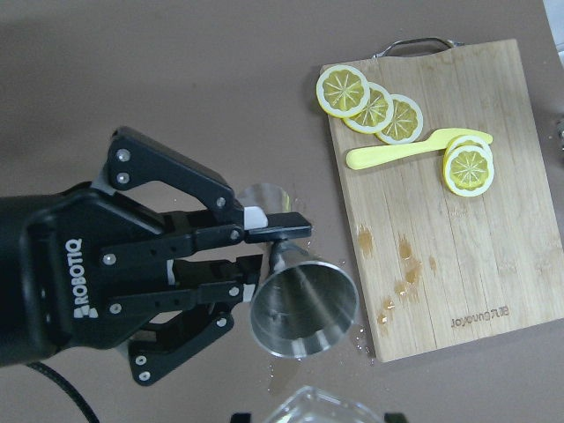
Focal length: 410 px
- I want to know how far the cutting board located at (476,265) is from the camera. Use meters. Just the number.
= 0.452
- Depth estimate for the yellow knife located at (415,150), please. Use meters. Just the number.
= 0.445
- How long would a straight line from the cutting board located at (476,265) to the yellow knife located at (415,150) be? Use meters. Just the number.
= 0.145
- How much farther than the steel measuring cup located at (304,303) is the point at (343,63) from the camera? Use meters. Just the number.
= 0.254
